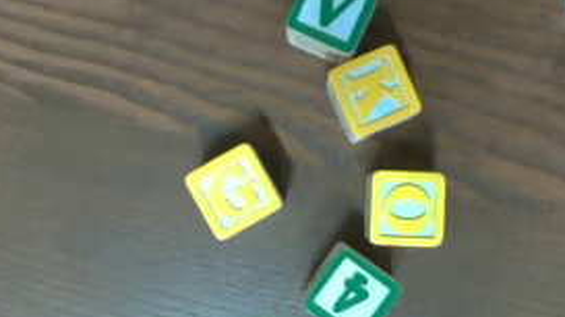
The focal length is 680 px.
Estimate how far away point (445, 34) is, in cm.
30.4
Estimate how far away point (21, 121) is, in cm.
30.1
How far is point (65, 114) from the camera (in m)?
0.30
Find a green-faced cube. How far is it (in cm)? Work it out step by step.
Location: (352, 289)
Edges: (317, 271), (382, 316)
Size in the image = √((382 - 317)² + (316 - 271)²) = 79 px
True size ≈ 3.2 cm
Depth = focal length · true size / size in the image = 680 · 3.2 / 79 = 27.5 cm
